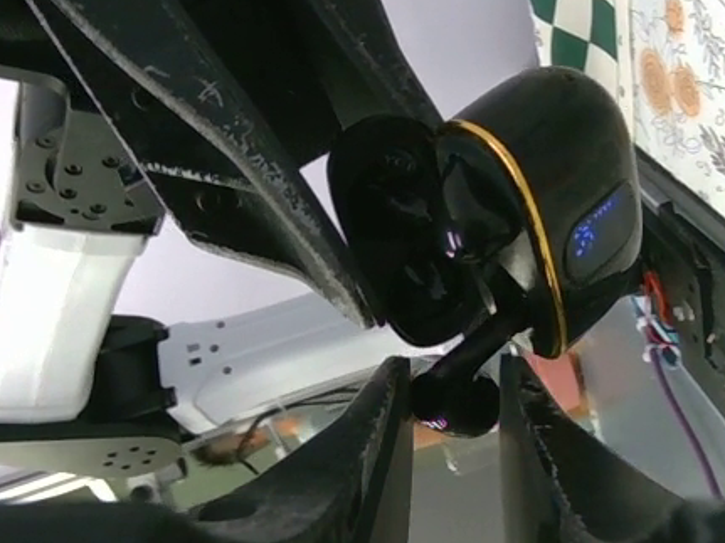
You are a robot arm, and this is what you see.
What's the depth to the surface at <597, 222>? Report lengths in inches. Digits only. 4.7
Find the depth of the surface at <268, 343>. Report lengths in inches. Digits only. 19.3
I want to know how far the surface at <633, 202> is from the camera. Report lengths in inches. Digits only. 4.9
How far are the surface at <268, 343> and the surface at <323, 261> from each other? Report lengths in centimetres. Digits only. 35.9
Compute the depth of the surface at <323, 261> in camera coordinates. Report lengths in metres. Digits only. 0.138
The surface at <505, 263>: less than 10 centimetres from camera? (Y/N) N
